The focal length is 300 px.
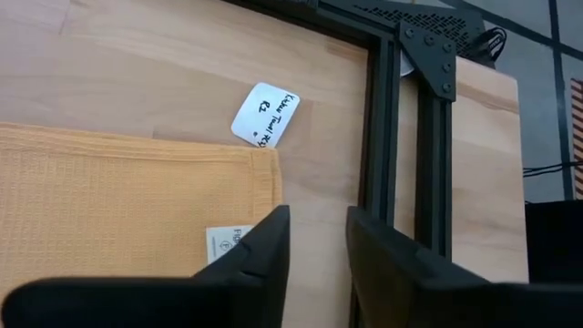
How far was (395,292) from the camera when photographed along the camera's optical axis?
0.066 m

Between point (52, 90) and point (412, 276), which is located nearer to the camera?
point (412, 276)

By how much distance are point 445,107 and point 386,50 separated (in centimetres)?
7.1

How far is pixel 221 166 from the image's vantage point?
20.3cm

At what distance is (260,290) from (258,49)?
210 millimetres

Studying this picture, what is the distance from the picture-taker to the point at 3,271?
0.511ft

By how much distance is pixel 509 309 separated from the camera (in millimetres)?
36

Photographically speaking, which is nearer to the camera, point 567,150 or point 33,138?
point 33,138

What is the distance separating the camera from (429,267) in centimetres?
6.2

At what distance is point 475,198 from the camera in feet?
0.867

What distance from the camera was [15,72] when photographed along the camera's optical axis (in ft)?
0.573

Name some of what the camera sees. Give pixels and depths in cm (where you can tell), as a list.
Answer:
- white label (226,242)
- white paper tag (266,116): 21.8 cm

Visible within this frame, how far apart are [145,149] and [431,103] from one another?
0.746 ft

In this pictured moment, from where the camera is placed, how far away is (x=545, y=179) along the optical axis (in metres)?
1.505

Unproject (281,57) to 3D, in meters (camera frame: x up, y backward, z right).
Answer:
(0.086, -0.234, -0.009)

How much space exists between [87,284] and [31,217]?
180 mm

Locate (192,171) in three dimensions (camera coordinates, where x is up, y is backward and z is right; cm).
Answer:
(-0.4, -19.6, -6.7)

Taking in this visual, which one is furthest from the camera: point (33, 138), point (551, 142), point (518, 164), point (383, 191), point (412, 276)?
point (551, 142)
